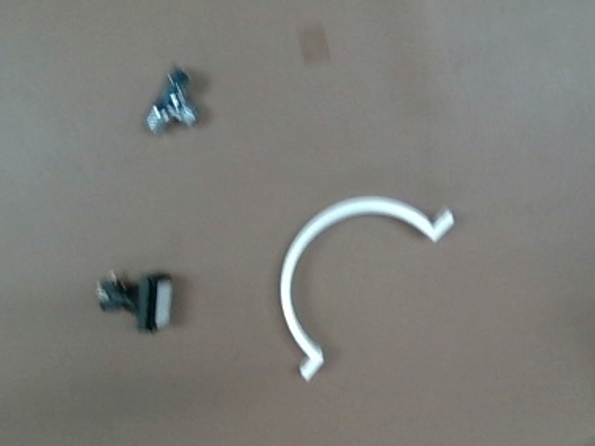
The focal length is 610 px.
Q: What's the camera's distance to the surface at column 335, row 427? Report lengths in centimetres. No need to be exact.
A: 57 cm from the camera.
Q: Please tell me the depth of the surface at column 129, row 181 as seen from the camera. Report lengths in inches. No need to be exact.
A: I'd say 22 in.
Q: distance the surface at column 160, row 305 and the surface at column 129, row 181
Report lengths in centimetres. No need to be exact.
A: roughly 12 cm
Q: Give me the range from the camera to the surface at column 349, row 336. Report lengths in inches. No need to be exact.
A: Roughly 22 in.
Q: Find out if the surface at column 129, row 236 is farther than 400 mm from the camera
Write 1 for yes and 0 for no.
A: 1
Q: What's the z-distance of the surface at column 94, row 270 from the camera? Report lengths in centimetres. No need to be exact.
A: Its depth is about 57 cm.
